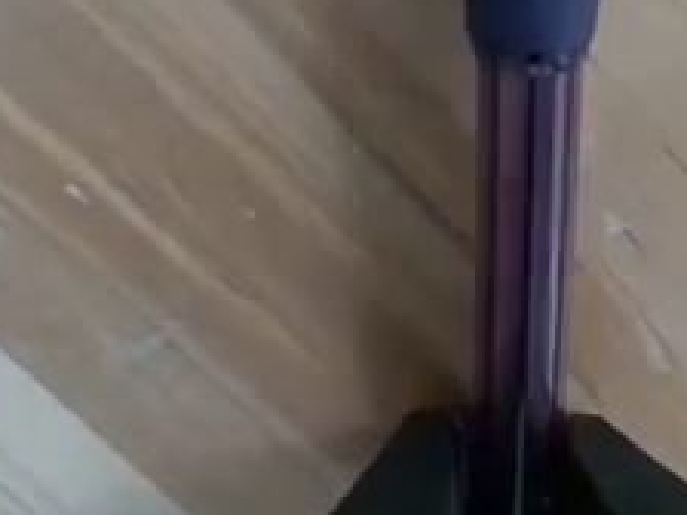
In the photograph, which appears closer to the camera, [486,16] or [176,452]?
[486,16]

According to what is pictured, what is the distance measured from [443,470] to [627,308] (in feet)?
0.09

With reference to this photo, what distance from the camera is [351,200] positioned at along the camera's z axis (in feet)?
0.32

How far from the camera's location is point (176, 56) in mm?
94

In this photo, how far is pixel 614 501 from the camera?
81 millimetres

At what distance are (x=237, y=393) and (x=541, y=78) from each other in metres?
0.05

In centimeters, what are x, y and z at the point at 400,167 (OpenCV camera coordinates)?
(0.6, -0.9, 9.7)

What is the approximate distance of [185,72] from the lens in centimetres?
9.5

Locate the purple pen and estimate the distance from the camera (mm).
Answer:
(522, 105), 85 mm

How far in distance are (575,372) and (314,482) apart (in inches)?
1.22

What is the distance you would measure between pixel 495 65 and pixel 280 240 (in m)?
0.03

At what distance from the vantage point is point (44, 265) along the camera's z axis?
0.336 feet

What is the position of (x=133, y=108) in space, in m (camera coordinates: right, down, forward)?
(-0.020, -0.014, 0.096)

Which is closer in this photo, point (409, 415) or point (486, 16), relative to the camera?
point (486, 16)

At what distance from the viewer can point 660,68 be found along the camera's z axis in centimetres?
9.2

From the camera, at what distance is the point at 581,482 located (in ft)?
0.29

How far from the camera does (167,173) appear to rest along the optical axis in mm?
98
